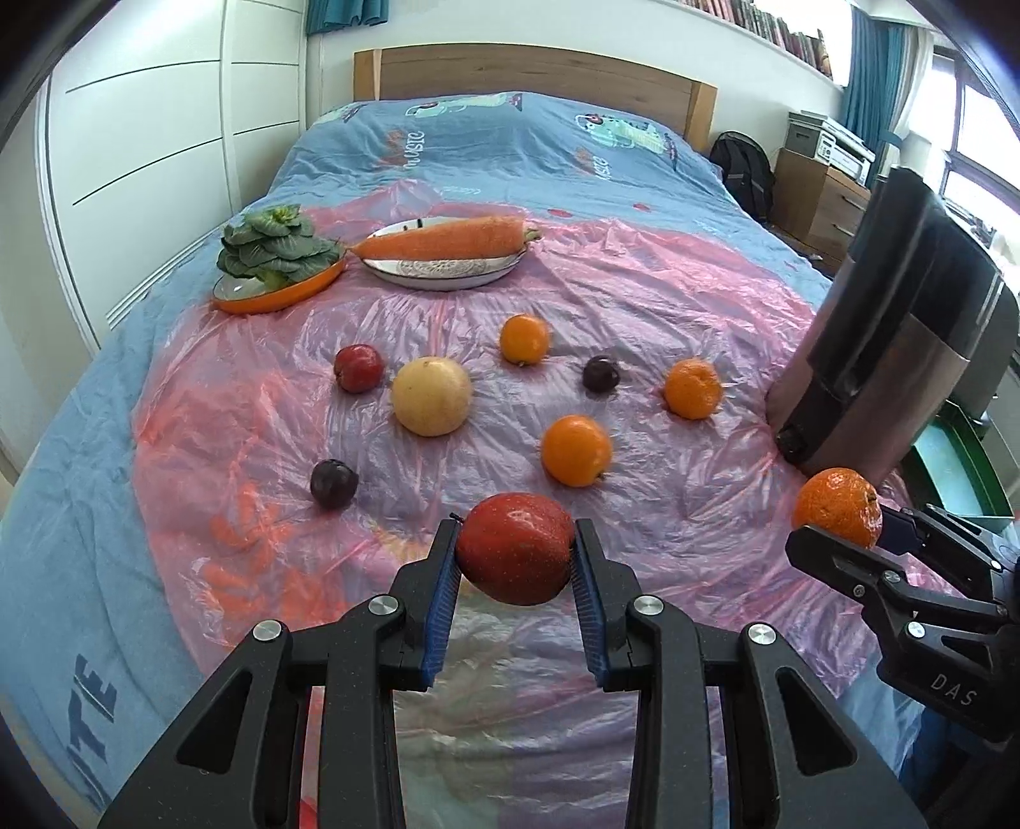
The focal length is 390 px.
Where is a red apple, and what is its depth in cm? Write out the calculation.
Position in the image: (515, 558)
Opposite edges: (457, 542), (570, 554)
Size in the image = sqrt((570 - 457)^2 + (554 - 542)^2) = 114 px
Real size ≈ 3.1 cm
Distance = focal length * real size / size in the image = 390 * 3.1 / 114 = 10.6 cm
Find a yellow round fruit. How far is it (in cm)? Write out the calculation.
Position in the image: (432, 396)
Opposite edges: (391, 396), (472, 396)
Size in the image = 472 - 391 = 81 px
Real size ≈ 5.0 cm
Distance = focal length * real size / size in the image = 390 * 5.0 / 81 = 24.1 cm
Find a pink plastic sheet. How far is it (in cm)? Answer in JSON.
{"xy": [670, 307], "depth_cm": 35.5}
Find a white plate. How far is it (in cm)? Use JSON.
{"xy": [447, 275], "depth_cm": 36.8}
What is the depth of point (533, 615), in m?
0.169
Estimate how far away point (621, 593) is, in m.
0.083
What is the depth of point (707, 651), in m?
0.065
